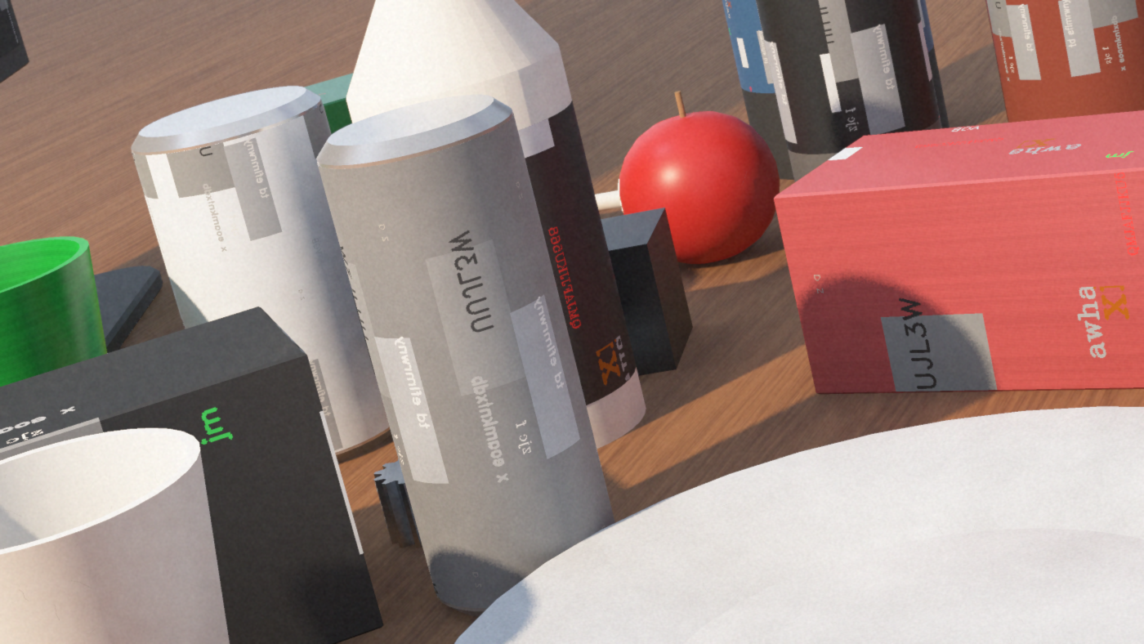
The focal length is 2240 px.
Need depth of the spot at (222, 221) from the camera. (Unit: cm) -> 73.5 cm
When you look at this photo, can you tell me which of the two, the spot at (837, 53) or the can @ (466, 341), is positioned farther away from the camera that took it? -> The spot at (837, 53)
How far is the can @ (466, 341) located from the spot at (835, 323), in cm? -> 16.6 cm
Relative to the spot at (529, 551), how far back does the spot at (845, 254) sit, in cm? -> 9.7 cm
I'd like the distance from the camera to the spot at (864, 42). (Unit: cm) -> 83.4 cm
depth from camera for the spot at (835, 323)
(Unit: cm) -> 70.2 cm
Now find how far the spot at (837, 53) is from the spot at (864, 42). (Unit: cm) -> 1.1 cm
